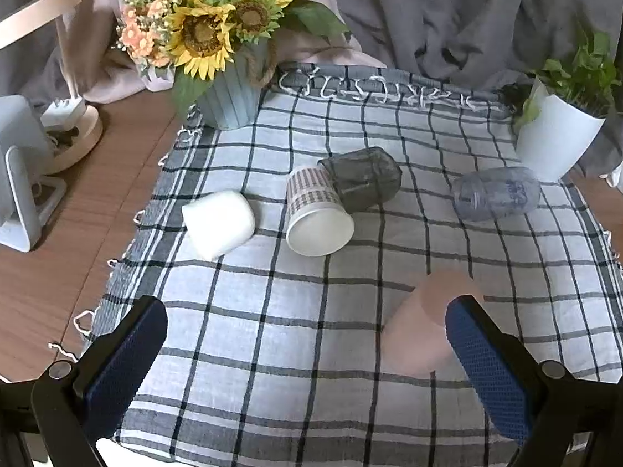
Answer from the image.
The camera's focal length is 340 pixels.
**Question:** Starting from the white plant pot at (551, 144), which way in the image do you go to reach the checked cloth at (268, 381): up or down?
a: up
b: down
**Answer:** b

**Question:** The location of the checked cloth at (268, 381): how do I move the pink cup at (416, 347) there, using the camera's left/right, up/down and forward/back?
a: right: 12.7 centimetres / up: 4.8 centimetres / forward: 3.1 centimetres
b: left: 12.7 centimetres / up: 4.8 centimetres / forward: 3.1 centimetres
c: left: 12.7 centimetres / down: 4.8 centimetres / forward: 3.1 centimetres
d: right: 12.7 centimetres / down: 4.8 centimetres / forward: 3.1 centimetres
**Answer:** c

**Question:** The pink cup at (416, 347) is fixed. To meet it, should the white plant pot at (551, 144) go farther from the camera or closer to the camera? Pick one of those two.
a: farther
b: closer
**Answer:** b

